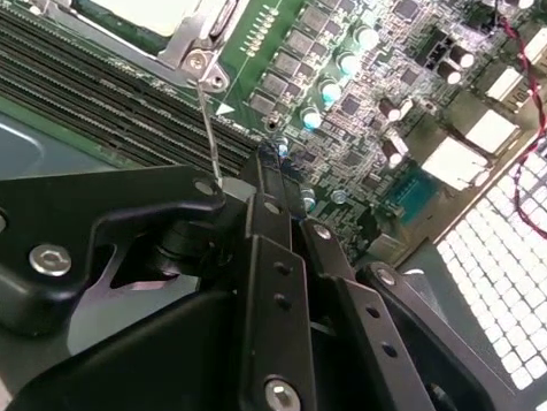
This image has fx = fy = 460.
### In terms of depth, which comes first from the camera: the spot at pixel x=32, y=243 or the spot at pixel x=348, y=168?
the spot at pixel x=32, y=243

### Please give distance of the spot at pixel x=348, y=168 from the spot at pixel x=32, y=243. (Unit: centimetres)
17.8cm

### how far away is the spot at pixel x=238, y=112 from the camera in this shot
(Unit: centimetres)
21.0cm

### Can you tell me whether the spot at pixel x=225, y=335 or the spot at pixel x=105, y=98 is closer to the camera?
the spot at pixel x=225, y=335

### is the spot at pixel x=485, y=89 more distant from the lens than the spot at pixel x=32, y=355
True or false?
true

